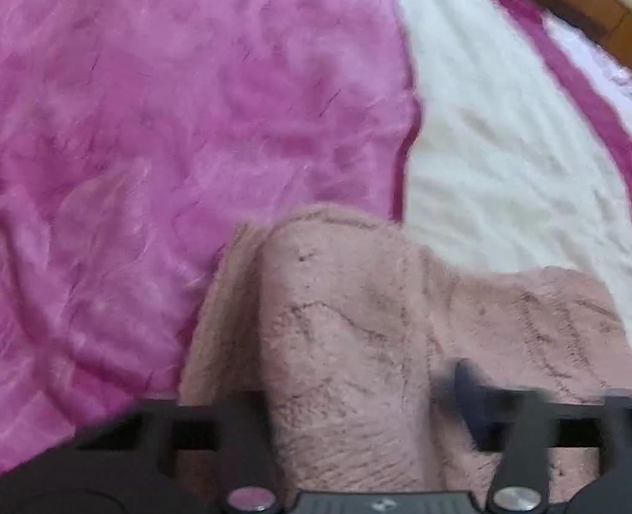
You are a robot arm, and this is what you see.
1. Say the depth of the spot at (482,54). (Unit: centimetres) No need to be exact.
52 cm
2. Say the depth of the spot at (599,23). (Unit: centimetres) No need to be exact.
180 cm
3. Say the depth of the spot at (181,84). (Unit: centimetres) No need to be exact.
24 cm
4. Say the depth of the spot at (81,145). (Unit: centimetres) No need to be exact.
19 cm
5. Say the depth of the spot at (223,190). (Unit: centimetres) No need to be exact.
22 cm
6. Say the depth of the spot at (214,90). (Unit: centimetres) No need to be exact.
26 cm
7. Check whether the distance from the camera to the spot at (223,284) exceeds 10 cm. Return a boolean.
true
